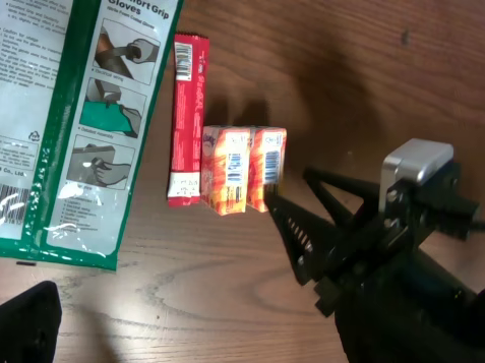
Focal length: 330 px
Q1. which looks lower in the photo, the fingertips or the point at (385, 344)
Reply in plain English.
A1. The point at (385, 344) is lower in the photo.

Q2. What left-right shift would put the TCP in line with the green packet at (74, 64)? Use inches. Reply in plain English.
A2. 3.8 inches to the left or so.

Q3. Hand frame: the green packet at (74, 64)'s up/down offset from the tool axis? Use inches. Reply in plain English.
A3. Nudge it 1.7 inches up.

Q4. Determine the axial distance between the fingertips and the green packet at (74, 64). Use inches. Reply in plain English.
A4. That'd be 8.1 inches.

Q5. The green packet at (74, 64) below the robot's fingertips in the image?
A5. No.

